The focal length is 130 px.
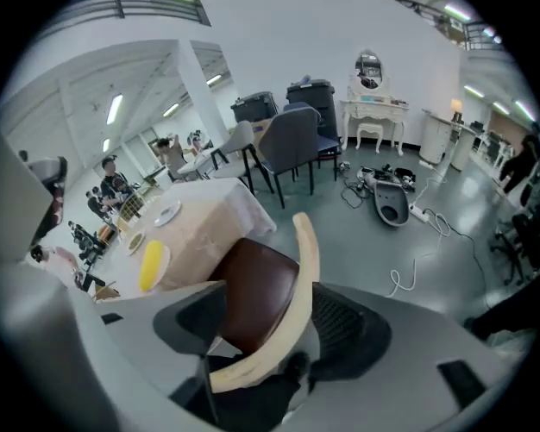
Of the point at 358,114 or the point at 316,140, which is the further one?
the point at 358,114

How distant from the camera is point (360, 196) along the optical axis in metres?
1.122

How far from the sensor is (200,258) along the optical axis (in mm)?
392

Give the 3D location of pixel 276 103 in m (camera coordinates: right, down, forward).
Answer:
(0.118, -1.966, 1.862)

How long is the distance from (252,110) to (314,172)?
1220mm

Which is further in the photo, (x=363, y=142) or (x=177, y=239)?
(x=363, y=142)

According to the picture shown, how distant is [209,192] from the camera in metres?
0.510

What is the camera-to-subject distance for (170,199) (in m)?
0.606

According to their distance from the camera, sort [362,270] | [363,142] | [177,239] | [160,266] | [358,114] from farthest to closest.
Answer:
[363,142]
[358,114]
[362,270]
[177,239]
[160,266]

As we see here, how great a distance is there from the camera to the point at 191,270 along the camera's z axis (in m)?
0.359

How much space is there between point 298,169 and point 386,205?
43.95 inches

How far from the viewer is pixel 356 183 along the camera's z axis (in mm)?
1244

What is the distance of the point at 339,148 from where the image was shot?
5.632ft

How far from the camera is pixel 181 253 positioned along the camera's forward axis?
32.3 centimetres

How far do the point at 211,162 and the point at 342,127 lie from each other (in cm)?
212.4

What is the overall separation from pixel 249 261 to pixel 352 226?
0.871 metres

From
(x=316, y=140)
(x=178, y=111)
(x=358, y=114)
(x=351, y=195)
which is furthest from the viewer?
(x=178, y=111)

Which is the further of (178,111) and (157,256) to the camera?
(178,111)

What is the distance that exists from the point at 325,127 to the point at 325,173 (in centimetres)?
64.4

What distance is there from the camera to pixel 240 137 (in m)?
1.196

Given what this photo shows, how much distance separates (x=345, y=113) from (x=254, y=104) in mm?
1276

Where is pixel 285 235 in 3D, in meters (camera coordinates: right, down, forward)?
(0.132, 0.164, 1.059)

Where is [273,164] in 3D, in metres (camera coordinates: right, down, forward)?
(0.027, -0.356, 0.862)
